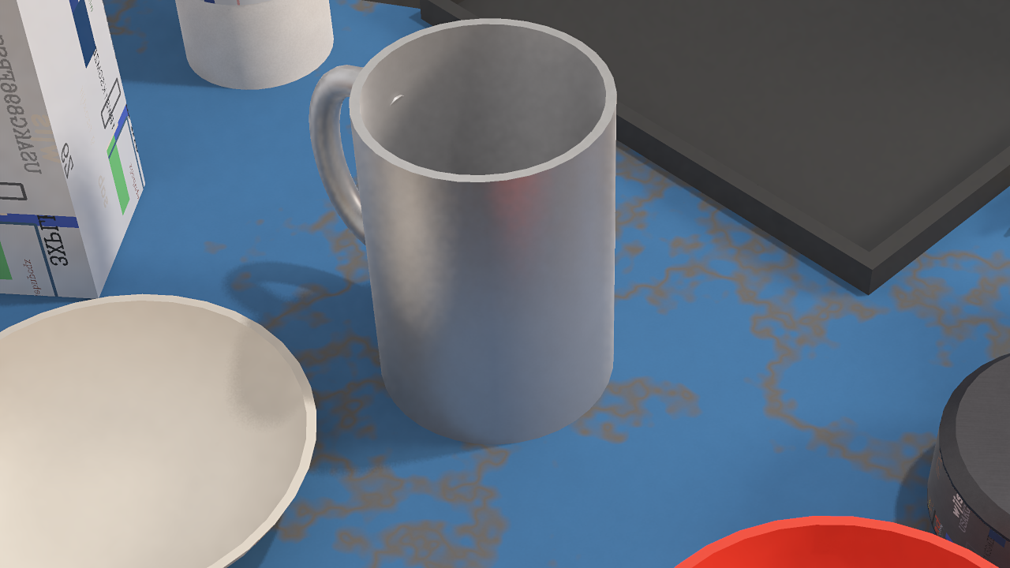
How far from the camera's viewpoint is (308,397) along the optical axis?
1.729ft

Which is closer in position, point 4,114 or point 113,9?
point 4,114

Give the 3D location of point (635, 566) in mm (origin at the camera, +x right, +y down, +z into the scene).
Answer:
(38, 83, 508)

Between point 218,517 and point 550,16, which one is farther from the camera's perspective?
point 550,16

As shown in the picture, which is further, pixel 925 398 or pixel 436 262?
pixel 925 398

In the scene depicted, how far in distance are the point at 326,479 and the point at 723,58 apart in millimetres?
252

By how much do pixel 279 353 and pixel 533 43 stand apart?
0.124 metres

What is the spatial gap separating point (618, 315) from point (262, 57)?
188 millimetres

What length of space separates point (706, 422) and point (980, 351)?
96 millimetres

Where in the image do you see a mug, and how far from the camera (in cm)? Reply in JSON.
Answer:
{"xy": [481, 248], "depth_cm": 48.7}

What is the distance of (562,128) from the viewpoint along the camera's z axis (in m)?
0.541

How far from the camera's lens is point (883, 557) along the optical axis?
1.518 feet

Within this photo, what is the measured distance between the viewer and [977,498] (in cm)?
48.0

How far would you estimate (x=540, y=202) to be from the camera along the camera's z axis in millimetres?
480

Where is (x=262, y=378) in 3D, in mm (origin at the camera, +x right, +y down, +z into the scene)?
(-77, 30, 546)

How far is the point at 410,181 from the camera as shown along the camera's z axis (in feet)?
1.565

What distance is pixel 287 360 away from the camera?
539 millimetres

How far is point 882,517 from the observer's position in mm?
519
